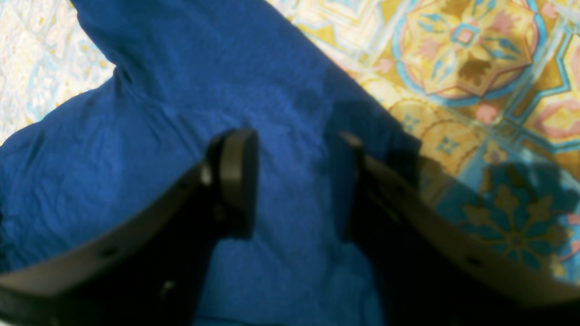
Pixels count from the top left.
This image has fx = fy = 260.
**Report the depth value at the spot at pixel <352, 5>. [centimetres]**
20 centimetres.

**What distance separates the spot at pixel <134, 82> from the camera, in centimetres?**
29 centimetres.

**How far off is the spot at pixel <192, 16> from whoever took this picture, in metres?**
0.26 metres.

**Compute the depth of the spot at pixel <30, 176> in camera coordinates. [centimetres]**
36 centimetres.

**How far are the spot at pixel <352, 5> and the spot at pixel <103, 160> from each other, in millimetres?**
310 millimetres.

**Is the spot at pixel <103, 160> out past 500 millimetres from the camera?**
Nope.

